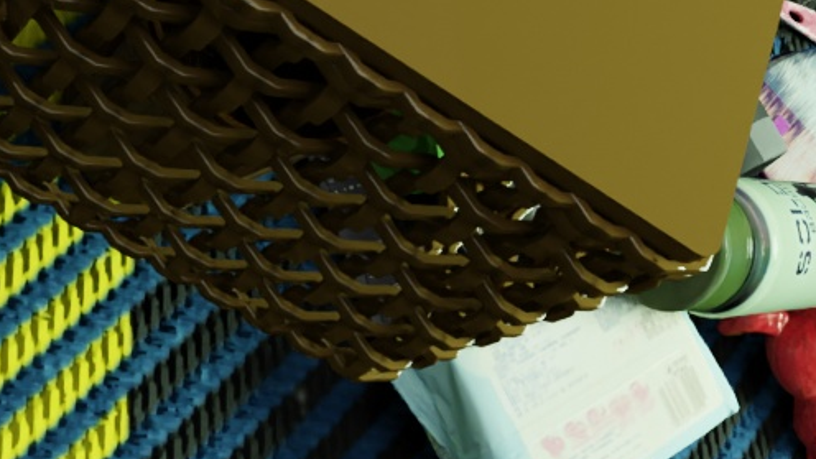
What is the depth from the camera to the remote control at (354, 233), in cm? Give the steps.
Edges: (352, 170), (358, 332)
True size parallel to the image plane ≈ 9.0 cm
Size in pixels = sqrt((358 - 352)^2 + (332 - 170)^2) = 162 px
Focal length ≈ 1510 px
Distance from the camera = focal length * true size / size in pixels = 1510 * 9.0 / 162 = 83.9 cm
